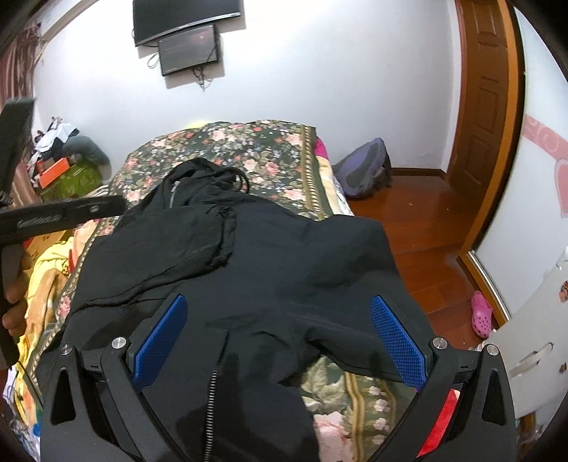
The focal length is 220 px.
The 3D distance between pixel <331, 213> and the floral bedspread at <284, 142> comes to 33.4 cm.
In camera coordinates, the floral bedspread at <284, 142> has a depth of 68.9 cm.
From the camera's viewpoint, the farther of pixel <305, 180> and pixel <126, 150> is pixel <126, 150>.
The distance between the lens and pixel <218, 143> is 67.2 cm.
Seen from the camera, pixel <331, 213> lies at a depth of 50.3 cm.
